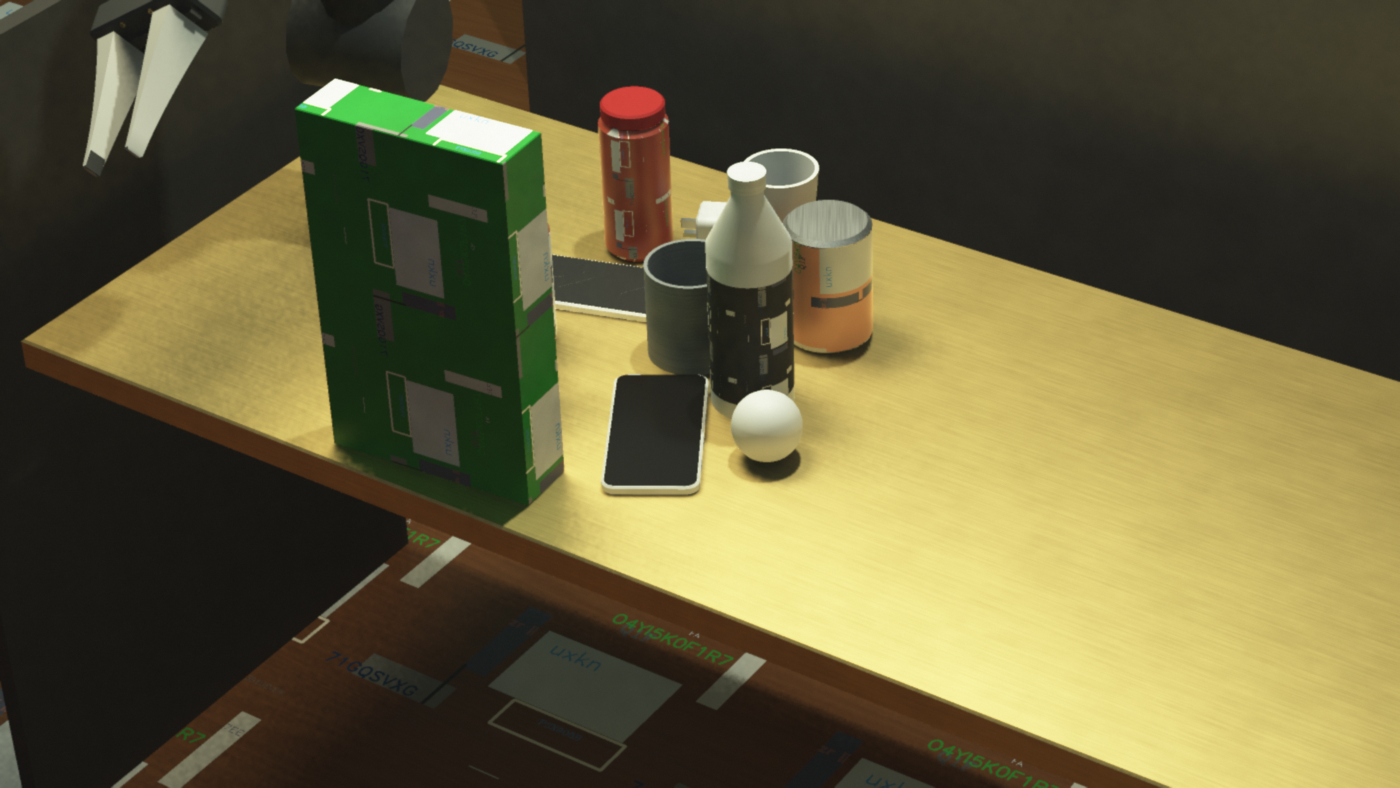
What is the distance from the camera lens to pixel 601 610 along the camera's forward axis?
3310 mm

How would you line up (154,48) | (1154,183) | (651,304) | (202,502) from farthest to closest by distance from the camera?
(202,502), (1154,183), (651,304), (154,48)

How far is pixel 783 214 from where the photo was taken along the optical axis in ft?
8.653

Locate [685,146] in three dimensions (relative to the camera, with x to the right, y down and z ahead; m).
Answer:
(-0.014, -0.247, 3.132)

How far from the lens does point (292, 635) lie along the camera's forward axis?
10.779 ft

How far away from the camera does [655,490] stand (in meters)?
2.446

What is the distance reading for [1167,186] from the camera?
2.816 metres

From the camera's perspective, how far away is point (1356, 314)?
2.766m

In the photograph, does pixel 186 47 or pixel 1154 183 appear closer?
pixel 186 47

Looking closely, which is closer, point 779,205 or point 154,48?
point 154,48

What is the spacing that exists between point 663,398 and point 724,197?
33.7 cm

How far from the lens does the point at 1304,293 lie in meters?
2.787

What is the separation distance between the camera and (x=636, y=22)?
10.131 ft

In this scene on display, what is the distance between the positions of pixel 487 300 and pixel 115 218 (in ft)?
2.073

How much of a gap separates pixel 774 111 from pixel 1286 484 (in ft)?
2.611

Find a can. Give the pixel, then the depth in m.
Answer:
(831, 276), 2.560 m

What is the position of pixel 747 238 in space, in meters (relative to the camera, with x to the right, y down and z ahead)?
(0.037, -0.121, 2.444)

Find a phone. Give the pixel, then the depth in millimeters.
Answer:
[655, 435], 2503 millimeters

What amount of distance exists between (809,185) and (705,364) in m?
0.181
